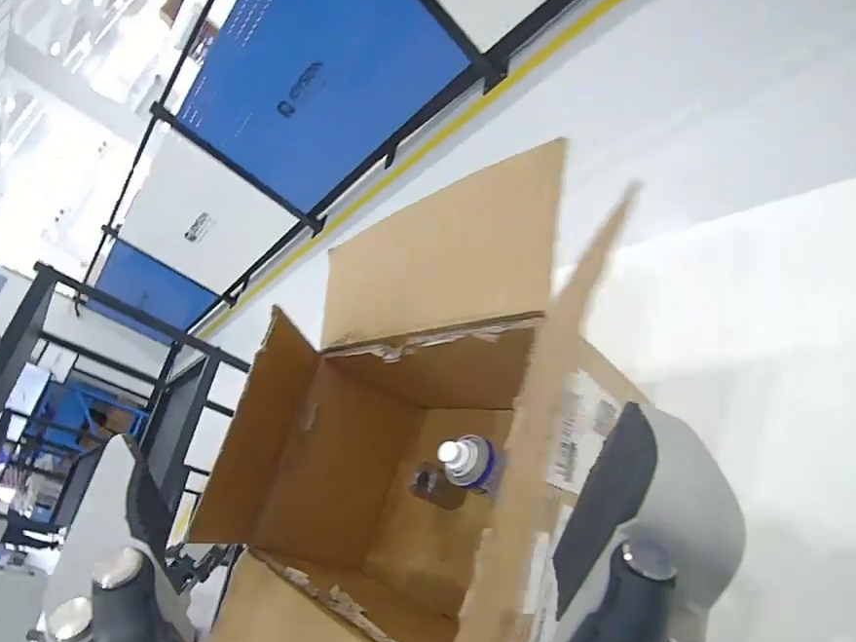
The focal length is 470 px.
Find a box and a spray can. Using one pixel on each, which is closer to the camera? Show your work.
Box: at (447, 332), depth ~ 38.2 cm
Spray can: at (468, 461), depth ~ 43.1 cm
Comparison: 38.2 < 43.1
Answer: box
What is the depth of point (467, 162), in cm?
204.7
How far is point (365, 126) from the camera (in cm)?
243.1
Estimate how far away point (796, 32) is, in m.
1.066
